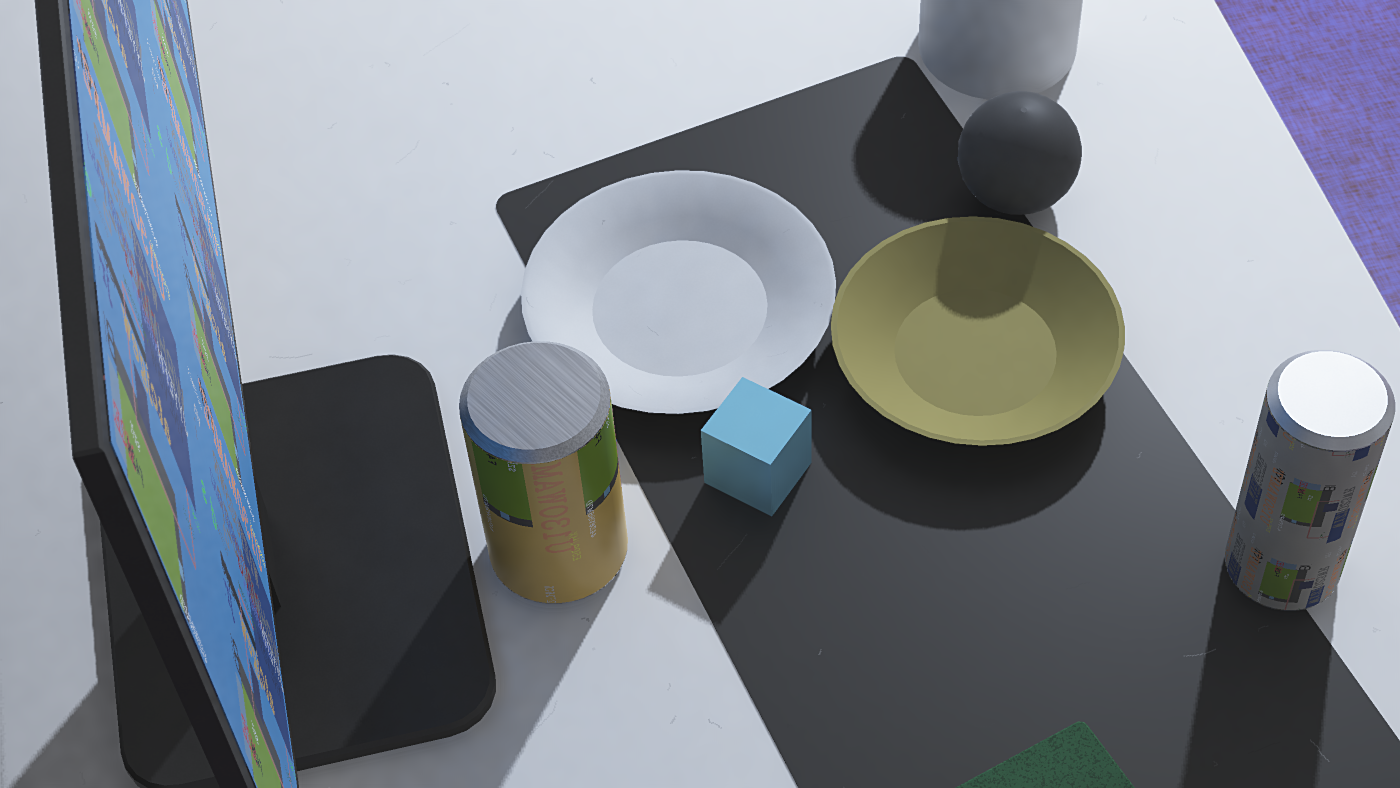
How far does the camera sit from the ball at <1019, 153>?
115.8 cm

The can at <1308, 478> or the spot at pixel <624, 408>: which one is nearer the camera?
the can at <1308, 478>

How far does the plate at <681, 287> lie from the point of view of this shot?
118.1 cm

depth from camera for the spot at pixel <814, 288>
116.1 cm

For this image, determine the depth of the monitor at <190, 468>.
74.7 cm

